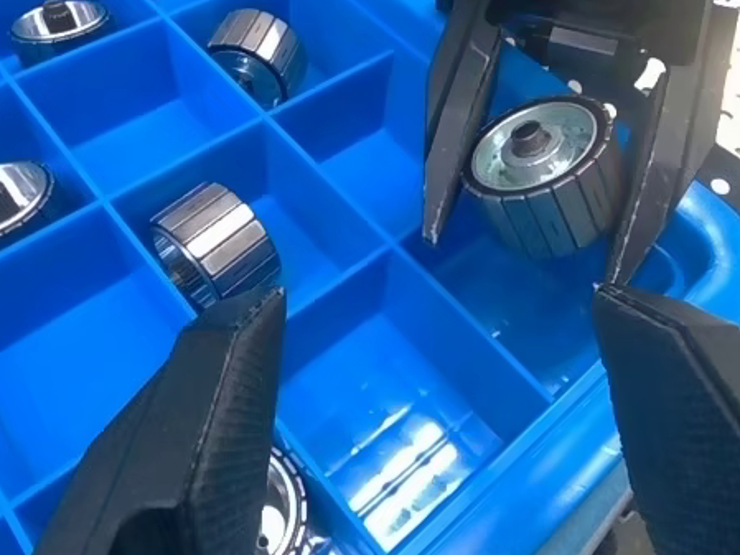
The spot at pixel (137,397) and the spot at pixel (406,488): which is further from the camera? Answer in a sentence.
The spot at pixel (406,488) is more distant.
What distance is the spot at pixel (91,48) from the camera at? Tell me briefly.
Somewhere near 20.0 centimetres.
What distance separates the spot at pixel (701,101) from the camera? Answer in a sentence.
The camera is 15.3 centimetres from the spot at pixel (701,101).
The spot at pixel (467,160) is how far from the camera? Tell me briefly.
Estimated at 16.4 centimetres.
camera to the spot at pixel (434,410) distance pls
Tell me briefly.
Somewhere near 18.1 centimetres.
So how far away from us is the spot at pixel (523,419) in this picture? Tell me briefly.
Roughly 16.4 centimetres.
